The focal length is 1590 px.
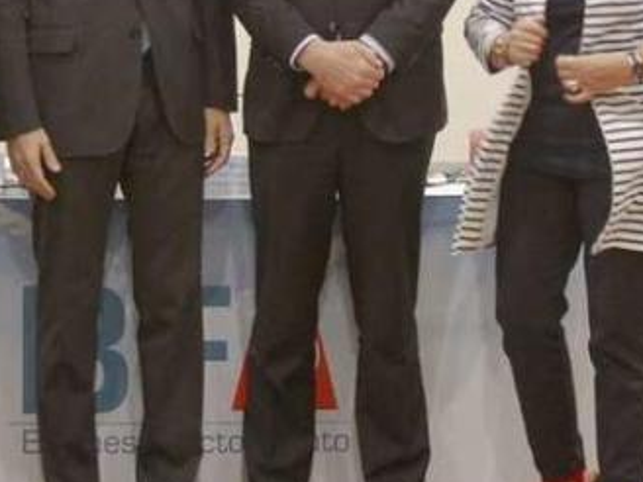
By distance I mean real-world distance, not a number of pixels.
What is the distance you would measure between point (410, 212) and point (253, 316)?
419 millimetres

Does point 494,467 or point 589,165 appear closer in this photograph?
point 589,165

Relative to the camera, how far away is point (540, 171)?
8.88 feet

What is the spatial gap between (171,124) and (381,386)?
0.58m

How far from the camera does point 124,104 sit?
2.62 metres

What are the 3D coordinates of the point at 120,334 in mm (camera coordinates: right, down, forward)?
(-385, 178, 3040)

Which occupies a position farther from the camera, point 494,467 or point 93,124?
point 494,467

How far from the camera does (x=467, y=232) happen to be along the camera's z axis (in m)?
2.82

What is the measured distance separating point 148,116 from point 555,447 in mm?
952

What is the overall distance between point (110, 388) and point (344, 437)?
1.52 ft

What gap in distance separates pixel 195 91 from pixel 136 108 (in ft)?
0.37

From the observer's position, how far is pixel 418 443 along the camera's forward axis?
9.25 ft

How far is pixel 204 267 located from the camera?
304 cm

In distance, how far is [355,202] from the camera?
8.85 ft

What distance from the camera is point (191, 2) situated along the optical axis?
8.87 ft

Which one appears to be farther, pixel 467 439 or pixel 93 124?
pixel 467 439

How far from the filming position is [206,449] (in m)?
3.08

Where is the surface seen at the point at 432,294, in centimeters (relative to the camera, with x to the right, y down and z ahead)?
(21, 10, 310)

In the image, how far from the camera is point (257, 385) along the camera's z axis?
2.82 metres

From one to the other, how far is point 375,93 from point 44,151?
1.84 feet

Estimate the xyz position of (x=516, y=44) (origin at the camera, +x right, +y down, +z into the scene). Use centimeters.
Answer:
(32, -33, 263)
